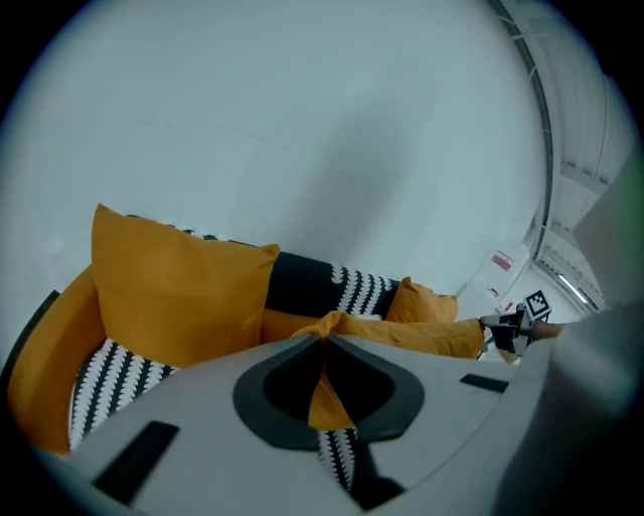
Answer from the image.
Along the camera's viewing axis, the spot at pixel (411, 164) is 16 inches out.
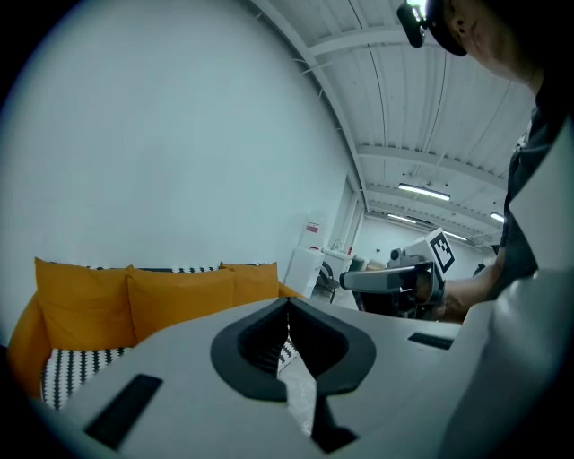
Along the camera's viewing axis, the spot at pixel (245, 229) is 40 inches out.
